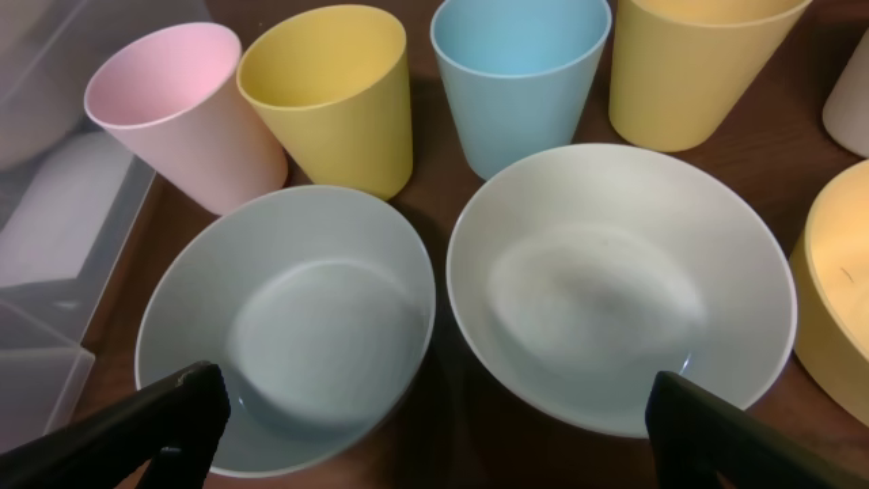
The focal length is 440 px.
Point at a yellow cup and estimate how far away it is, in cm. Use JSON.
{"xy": [321, 79], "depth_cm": 24.1}
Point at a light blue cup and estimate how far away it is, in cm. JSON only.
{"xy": [518, 46], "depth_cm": 23.8}
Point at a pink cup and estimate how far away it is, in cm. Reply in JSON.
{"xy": [164, 101], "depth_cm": 24.3}
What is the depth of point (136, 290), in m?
0.244
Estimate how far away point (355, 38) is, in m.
0.226
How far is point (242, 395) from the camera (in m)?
0.202
